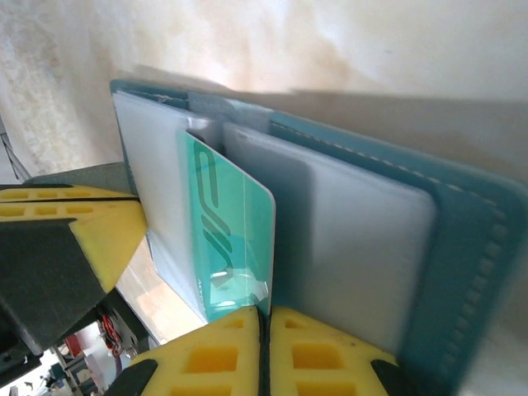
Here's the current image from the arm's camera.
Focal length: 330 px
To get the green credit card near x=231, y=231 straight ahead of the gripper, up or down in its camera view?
That's a move up.
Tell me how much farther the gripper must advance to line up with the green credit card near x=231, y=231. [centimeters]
1.5 cm from the fingertips.
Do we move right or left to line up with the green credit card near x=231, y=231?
Left, as far as I can tell.
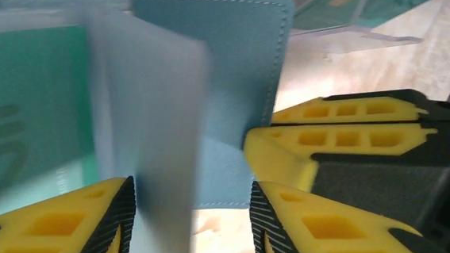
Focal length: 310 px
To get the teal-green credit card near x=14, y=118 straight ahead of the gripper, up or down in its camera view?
That's a move up.
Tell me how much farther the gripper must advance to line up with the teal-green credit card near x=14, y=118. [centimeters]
1.1 cm from the fingertips.
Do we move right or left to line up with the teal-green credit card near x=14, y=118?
Left, as far as I can tell.
